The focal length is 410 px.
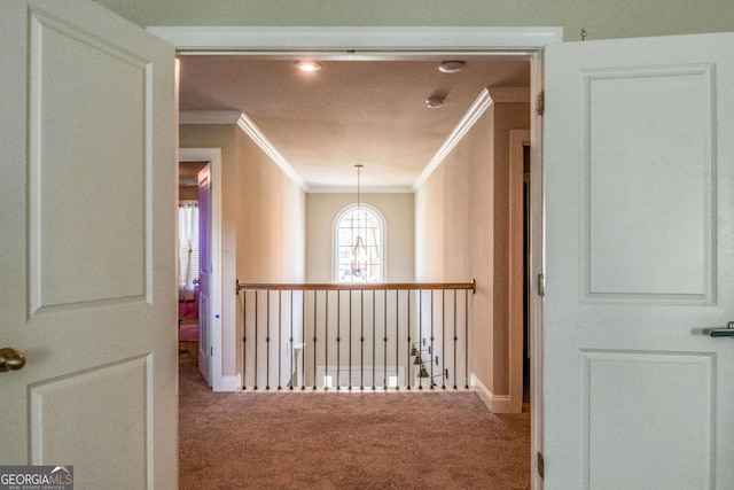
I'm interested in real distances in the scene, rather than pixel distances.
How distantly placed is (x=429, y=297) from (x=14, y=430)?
582 cm

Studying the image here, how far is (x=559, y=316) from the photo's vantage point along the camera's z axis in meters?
1.60

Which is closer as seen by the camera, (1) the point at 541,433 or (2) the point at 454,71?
(1) the point at 541,433

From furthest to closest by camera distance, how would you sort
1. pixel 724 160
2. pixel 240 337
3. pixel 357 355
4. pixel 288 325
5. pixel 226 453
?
pixel 357 355 > pixel 288 325 > pixel 240 337 > pixel 226 453 > pixel 724 160

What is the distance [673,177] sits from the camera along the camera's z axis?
5.01ft

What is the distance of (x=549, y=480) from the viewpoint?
63.0 inches

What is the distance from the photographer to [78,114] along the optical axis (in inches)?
52.9

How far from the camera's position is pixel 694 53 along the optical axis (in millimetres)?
1522

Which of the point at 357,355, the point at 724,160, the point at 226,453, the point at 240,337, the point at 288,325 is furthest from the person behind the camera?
the point at 357,355

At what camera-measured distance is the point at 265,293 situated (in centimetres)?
483

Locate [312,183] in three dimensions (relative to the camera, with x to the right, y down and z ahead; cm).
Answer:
(-109, -124, 829)

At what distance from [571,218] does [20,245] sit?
6.06 feet

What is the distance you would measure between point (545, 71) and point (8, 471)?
7.36 feet

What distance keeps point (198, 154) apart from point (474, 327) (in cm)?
306

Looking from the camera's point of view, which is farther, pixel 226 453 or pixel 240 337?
pixel 240 337

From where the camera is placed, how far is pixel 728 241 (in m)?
1.50

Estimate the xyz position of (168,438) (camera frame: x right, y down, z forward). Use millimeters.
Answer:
(-794, 773, 1651)

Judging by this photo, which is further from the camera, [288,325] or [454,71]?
[288,325]

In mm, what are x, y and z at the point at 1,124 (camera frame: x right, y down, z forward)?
(-1054, -347, 1194)

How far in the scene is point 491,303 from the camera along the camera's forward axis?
3.36 metres

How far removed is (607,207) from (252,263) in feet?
12.1

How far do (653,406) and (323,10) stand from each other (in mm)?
2010

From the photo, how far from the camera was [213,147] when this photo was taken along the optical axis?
391cm
